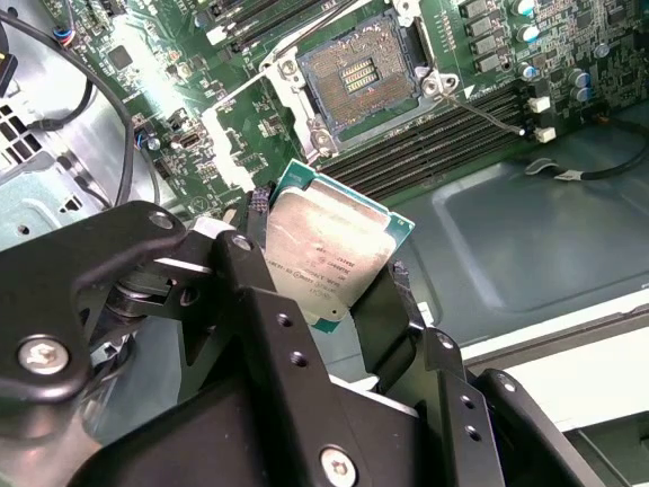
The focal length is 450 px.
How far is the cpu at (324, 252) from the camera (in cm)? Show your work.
Actual size ≈ 4.2 cm
Edges: (267, 221), (373, 279)
Size in the image = √((373 − 267)² + (279 − 221)²) = 121 px
Distance = focal length × actual size / size in the image = 450 × 4.2 / 121 = 15.6 cm
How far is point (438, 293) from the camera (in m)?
0.233
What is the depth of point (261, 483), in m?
0.063
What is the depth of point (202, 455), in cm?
6.3
